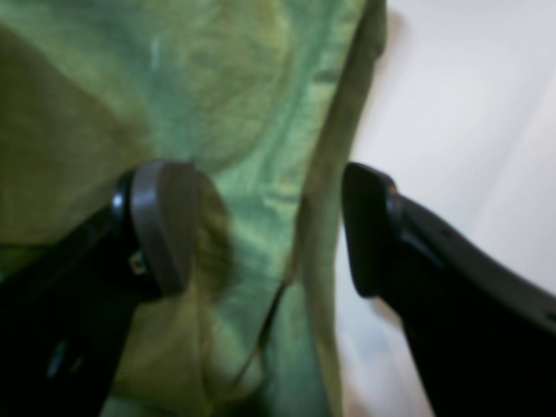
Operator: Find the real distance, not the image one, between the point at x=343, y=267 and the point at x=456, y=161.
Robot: 7.8 cm
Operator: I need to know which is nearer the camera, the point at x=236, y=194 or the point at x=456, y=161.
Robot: the point at x=236, y=194
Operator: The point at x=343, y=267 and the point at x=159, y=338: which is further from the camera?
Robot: the point at x=343, y=267
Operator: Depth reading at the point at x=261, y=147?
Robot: 11.3 cm
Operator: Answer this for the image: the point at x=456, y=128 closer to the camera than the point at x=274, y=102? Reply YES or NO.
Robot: NO
